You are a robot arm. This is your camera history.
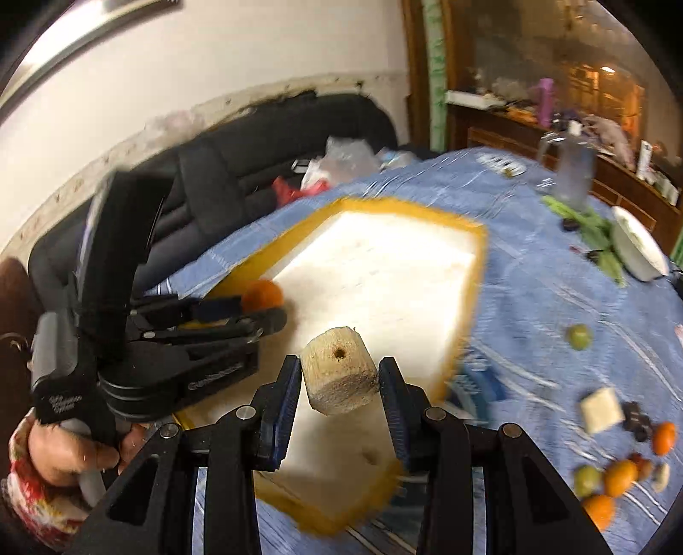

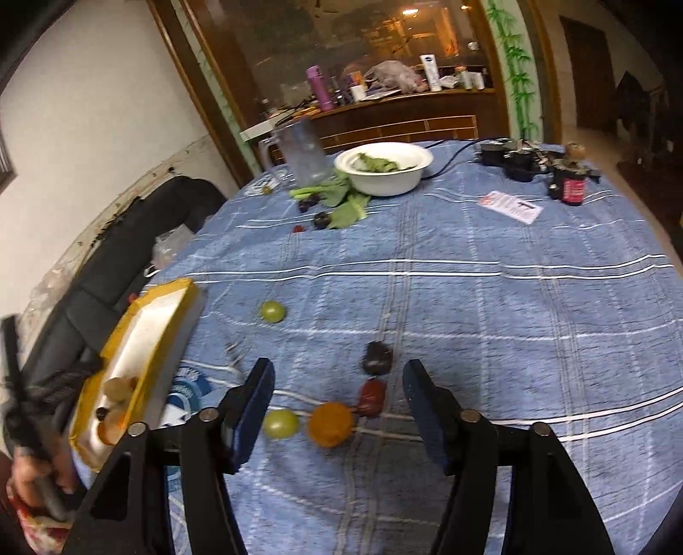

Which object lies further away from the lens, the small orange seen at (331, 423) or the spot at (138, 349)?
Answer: spot at (138, 349)
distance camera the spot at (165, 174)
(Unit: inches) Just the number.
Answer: 46.5
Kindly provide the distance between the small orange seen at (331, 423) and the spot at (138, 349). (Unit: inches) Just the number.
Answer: 14.0
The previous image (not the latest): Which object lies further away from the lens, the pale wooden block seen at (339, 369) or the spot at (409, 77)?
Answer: spot at (409, 77)
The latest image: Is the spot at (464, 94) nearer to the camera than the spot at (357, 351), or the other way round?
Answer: spot at (357, 351)
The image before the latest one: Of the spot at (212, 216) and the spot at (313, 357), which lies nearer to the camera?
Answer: spot at (313, 357)
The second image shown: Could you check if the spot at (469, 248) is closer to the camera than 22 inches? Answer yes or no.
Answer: Yes
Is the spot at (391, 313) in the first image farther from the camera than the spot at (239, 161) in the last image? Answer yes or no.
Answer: No
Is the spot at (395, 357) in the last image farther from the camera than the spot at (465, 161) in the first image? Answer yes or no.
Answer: No
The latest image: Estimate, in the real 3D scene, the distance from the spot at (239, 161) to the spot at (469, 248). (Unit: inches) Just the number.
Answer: 62.4
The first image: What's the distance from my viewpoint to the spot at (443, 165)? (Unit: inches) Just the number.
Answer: 17.7
